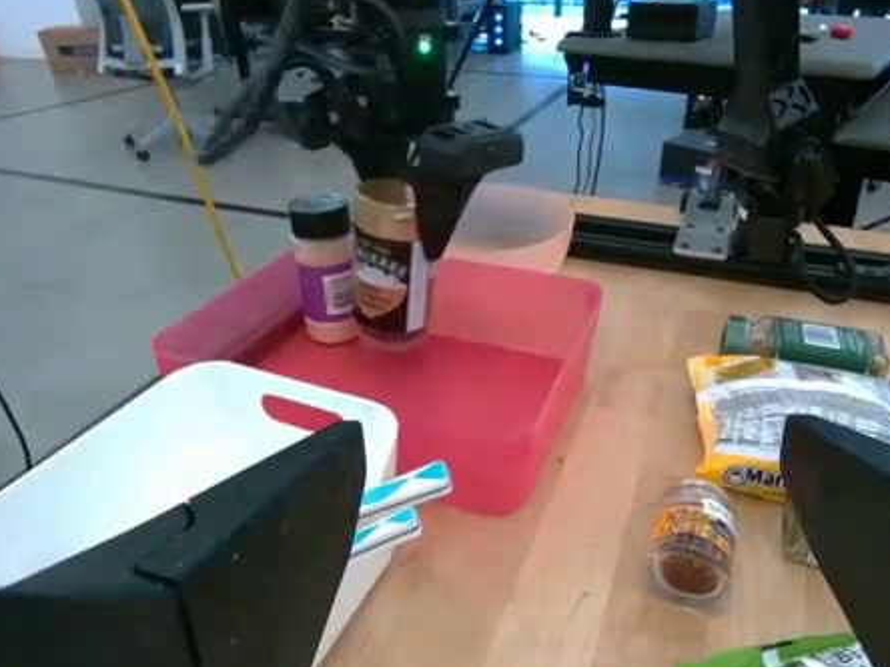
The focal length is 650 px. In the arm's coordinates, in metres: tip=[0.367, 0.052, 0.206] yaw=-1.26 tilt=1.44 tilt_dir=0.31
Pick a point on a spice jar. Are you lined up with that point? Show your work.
Spice jar: pixel (692, 537)
Going straight down, the gripper lands: below the picture
Error right in the picture ~ 0.080 m
Error up in the picture ~ 0.138 m
Picture right, in the arm's axes = (cos(yaw), sin(yaw)) = (cos(-1.26), sin(-1.26)) = (0.306, -0.952)
Picture up, in the arm's axes = (-sin(yaw), cos(yaw)) = (0.952, 0.306)
Move = error right * picture right + error up * picture up = 0.080 * (0.306, -0.952) + 0.138 * (0.952, 0.306) = (0.156, -0.034) m
Goal = tip + move = (0.367, 0.052) + (0.156, -0.034) = (0.523, 0.018) m
Length of the move = sqrt(0.156**2 + (-0.034)**2) = 0.160 m
Lined up (within 0.02 m)? 0.160 >= 0.02, so no
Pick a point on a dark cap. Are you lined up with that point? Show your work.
Dark cap: pixel (317, 211)
Going straight down, the gripper lands: below the picture
Error right in the picture ~ -0.148 m
Error up in the picture ~ 0.367 m
Picture right, in the arm's axes = (cos(yaw), sin(yaw)) = (cos(-1.26), sin(-1.26)) = (0.306, -0.952)
Picture up, in the arm's axes = (-sin(yaw), cos(yaw)) = (0.952, 0.306)
Move = error right * picture right + error up * picture up = -0.148 * (0.306, -0.952) + 0.367 * (0.952, 0.306) = (0.304, 0.253) m
Goal = tip + move = (0.367, 0.052) + (0.304, 0.253) = (0.671, 0.305) m
Length of the move = sqrt(0.304**2 + 0.253**2) = 0.396 m
Lined up (within 0.02 m)? 0.396 >= 0.02, so no
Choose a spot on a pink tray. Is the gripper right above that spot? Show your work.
Pink tray: pixel (478, 389)
Going straight down, the gripper lands: below the picture
Error right in the picture ~ -0.030 m
Error up in the picture ~ 0.310 m
Picture right, in the arm's axes = (cos(yaw), sin(yaw)) = (cos(-1.26), sin(-1.26)) = (0.306, -0.952)
Picture up, in the arm's axes = (-sin(yaw), cos(yaw)) = (0.952, 0.306)
Move = error right * picture right + error up * picture up = -0.030 * (0.306, -0.952) + 0.310 * (0.952, 0.306) = (0.286, 0.123) m
Goal = tip + move = (0.367, 0.052) + (0.286, 0.123) = (0.653, 0.175) m
Length of the move = sqrt(0.286**2 + 0.123**2) = 0.311 m
Lined up (within 0.02 m)? 0.311 >= 0.02, so no
